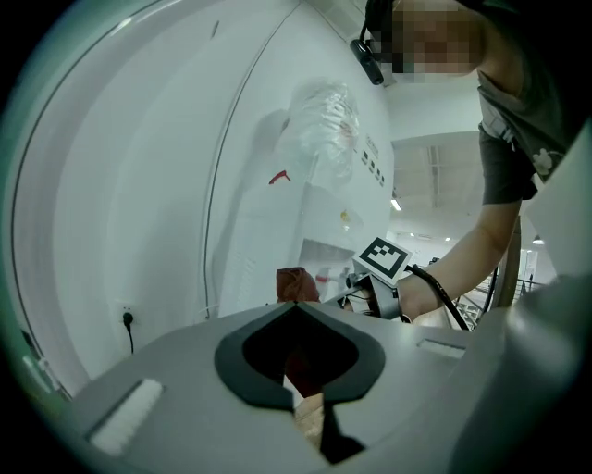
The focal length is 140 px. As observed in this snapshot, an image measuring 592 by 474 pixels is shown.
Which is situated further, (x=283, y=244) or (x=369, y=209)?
(x=369, y=209)

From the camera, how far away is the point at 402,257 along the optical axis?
159 millimetres

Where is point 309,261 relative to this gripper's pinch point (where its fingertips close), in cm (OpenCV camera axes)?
(2.1, 0.2, 17.2)

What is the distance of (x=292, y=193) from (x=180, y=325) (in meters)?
0.566

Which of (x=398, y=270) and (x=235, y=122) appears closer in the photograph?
(x=398, y=270)

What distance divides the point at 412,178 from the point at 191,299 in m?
5.107

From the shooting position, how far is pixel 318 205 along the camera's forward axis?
9.64 inches

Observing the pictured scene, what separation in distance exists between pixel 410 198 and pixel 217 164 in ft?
19.906

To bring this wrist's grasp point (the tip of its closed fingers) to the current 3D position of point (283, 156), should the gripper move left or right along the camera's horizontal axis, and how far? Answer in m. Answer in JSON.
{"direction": "left", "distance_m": 0.039}

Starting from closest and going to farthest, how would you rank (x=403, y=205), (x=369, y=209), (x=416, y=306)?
(x=416, y=306), (x=369, y=209), (x=403, y=205)

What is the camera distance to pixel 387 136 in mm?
1221

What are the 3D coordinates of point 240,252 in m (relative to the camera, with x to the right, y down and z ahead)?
(-0.142, 0.045, 0.343)

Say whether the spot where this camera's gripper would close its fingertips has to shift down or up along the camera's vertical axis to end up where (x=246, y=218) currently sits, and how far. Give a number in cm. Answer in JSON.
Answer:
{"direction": "up", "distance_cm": 9.6}

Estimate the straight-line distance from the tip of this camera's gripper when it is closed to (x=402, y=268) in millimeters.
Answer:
134

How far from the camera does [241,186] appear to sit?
438 millimetres

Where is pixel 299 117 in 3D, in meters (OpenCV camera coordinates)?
(0.011, -0.329, 0.323)

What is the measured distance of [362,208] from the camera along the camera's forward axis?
3.127 feet

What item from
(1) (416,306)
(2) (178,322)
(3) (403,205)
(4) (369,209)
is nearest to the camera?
(1) (416,306)

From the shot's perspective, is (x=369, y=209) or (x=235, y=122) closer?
(x=235, y=122)

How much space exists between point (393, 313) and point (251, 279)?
25.8 centimetres

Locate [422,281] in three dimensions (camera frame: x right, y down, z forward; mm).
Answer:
(179, 67, 152)

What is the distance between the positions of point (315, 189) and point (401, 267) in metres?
0.176

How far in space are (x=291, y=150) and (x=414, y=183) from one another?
506.2 cm

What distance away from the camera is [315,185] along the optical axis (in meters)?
0.231

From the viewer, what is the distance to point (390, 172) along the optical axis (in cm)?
132.0

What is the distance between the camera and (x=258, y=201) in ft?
1.030

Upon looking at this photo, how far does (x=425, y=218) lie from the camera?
456.6 centimetres
